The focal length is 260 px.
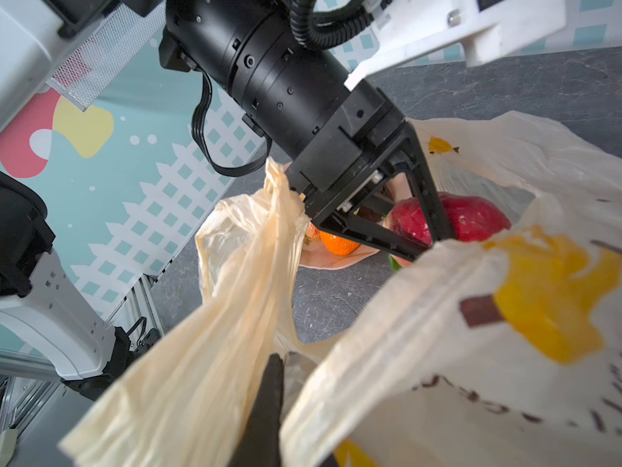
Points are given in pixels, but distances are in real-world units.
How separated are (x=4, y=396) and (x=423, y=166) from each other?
4.103 feet

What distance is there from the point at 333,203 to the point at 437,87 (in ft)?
1.50

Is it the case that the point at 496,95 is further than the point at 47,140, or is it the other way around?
the point at 47,140

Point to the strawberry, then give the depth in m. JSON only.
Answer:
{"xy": [474, 218], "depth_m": 0.150}

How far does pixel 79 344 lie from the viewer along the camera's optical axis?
0.28 m

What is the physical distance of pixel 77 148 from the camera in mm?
493

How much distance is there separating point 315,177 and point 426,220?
63 millimetres

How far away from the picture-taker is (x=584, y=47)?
0.40m

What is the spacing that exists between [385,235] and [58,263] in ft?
1.05

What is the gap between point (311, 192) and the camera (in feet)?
0.44

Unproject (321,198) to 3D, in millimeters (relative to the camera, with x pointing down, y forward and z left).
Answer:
(-17, 132, -4)

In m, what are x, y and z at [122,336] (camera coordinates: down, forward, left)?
(0.140, 0.357, 0.275)

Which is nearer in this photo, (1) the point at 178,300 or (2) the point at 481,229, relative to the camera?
(2) the point at 481,229

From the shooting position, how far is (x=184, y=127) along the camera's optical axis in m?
0.62

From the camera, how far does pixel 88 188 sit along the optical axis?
526mm

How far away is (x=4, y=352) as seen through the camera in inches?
20.70

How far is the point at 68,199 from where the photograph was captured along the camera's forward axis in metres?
0.51
